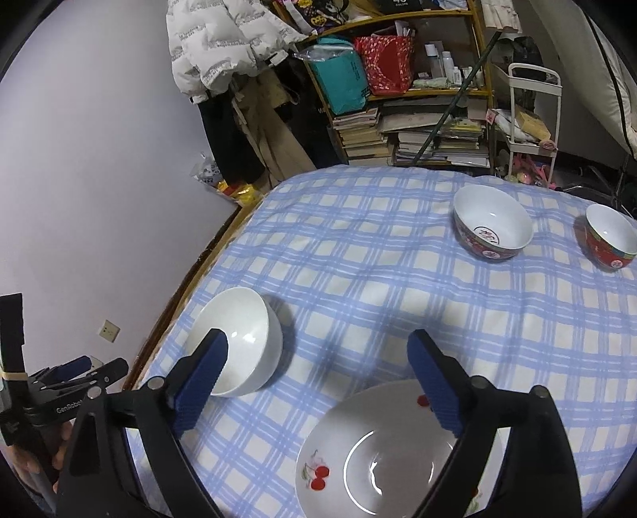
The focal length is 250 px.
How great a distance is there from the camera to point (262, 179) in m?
1.08

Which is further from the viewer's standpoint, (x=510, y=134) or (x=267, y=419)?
(x=510, y=134)

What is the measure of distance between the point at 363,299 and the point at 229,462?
268 millimetres

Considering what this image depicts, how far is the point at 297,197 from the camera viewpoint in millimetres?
492

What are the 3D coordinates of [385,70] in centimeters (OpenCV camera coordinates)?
(25.0, -71.1, 66.7)

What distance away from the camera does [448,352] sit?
218mm

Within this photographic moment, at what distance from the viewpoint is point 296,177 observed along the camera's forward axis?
0.58 metres

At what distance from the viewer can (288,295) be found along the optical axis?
334mm

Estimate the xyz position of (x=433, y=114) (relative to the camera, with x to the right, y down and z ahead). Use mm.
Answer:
(470, -607, 780)

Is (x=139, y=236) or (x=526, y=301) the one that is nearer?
(x=526, y=301)

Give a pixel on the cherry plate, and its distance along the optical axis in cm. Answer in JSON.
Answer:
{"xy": [382, 454], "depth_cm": 17.8}

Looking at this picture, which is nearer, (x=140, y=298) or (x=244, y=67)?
(x=244, y=67)

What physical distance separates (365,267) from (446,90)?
32.08 inches

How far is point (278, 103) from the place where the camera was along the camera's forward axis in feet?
2.87

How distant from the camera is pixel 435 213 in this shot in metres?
0.33

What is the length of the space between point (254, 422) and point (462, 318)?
0.881 ft

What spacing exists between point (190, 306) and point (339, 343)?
311 millimetres

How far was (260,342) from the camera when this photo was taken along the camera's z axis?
0.30 m
